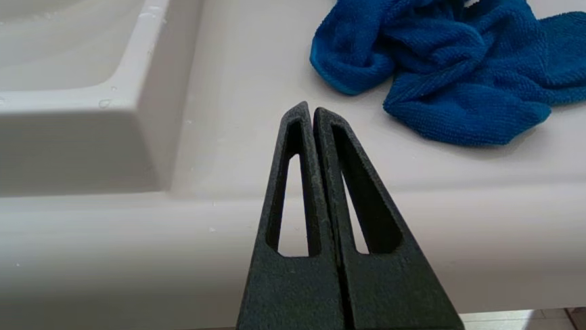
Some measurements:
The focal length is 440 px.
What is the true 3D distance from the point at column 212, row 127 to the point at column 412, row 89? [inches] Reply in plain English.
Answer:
distance from the point at column 212, row 127 to the point at column 412, row 89 is roughly 4.7 inches
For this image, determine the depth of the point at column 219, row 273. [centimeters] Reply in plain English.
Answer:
Measured from the camera, the point at column 219, row 273 is 20.3 centimeters away.
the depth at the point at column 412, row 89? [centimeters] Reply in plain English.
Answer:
From the viewpoint of this photo, the point at column 412, row 89 is 24.8 centimeters away.
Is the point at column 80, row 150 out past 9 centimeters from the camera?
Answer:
yes
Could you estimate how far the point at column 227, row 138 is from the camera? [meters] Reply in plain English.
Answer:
The camera sees the point at column 227, row 138 at a depth of 0.251 meters.
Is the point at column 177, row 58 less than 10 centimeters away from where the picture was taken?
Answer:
no
